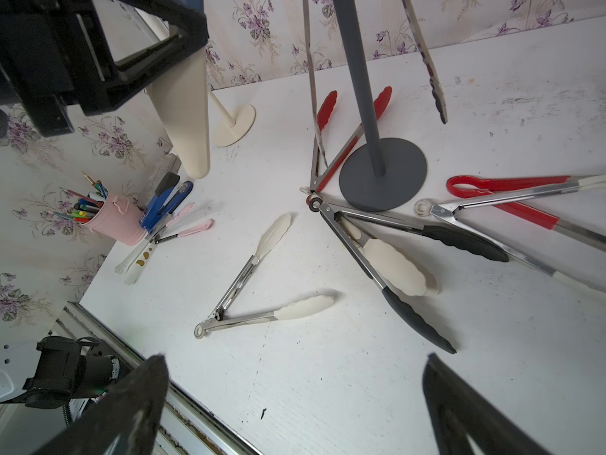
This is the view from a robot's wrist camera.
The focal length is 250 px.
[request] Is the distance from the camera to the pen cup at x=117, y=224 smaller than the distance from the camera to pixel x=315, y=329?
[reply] No.
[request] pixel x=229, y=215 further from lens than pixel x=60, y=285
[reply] No.
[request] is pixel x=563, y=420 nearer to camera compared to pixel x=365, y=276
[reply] Yes.
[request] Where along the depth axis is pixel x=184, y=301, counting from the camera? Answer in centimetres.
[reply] 48.8
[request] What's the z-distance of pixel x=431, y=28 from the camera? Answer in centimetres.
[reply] 54.3
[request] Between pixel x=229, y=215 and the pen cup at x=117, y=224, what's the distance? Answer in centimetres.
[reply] 28.3
